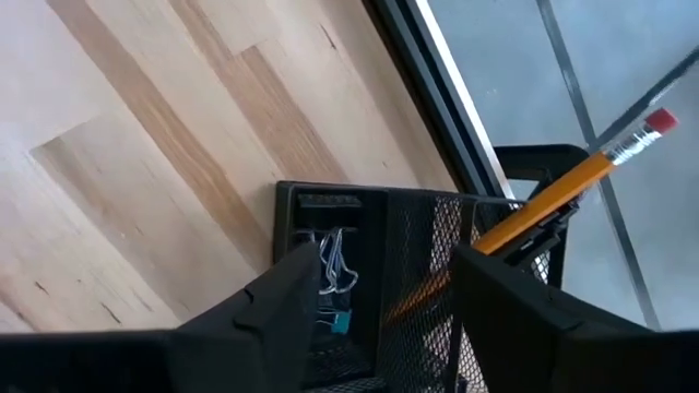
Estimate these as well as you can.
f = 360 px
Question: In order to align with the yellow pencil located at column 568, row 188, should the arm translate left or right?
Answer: right

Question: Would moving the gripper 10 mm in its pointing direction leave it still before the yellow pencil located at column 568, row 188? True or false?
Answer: true

